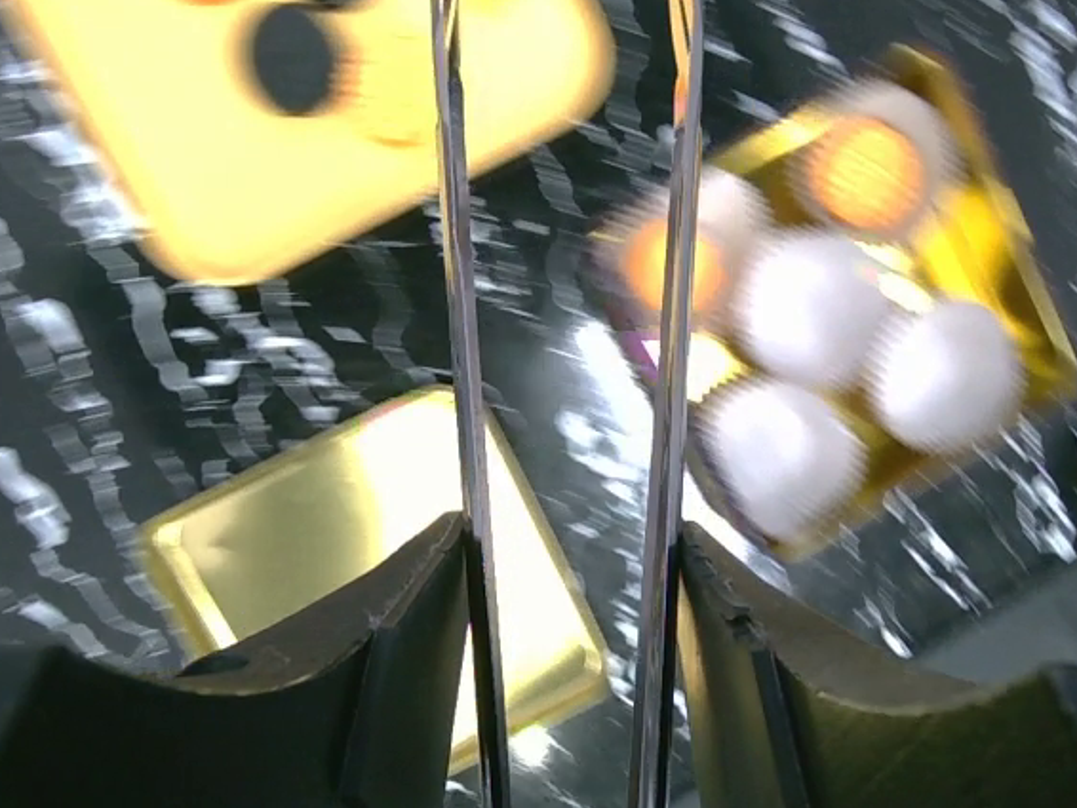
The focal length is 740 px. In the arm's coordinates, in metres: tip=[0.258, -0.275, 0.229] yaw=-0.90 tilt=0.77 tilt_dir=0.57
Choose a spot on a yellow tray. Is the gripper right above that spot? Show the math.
Yellow tray: at (244, 189)
Spot straight below the gripper: (534, 434)
Error right in the image ≈ -0.133 m
Error up in the image ≈ 0.113 m
Image right, in the arm's axes = (cos(yaw), sin(yaw)) = (cos(-0.90), sin(-0.90)) = (0.622, -0.783)
Image up, in the arm's axes = (-sin(yaw), cos(yaw)) = (0.783, 0.622)
Move = error right · image right + error up · image up = -0.133 · (0.622, -0.783) + 0.113 · (0.783, 0.622) = (0.006, 0.174) m
New position = tip + move = (0.258, -0.275) + (0.006, 0.174) = (0.264, -0.101) m
Distance to move = √(0.006² + 0.174²) = 0.174 m
Lined up (within 0.02 m)? 0.174 ≥ 0.02, so no
